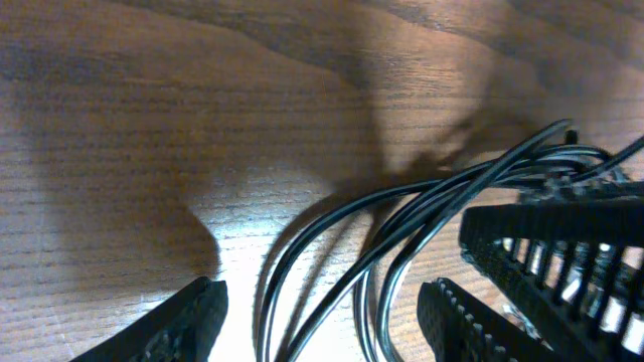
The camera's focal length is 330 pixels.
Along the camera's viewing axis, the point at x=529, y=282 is 9.2 cm out.
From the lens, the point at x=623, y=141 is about 15.8 cm away.
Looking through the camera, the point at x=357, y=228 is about 11.6 cm away.
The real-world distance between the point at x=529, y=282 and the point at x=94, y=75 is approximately 12.6 cm.
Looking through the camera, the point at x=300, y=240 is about 10.7 cm away.
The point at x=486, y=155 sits 12.8 cm from the camera.
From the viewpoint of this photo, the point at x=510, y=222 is 9.6 cm away.
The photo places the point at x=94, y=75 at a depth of 7.7 cm.
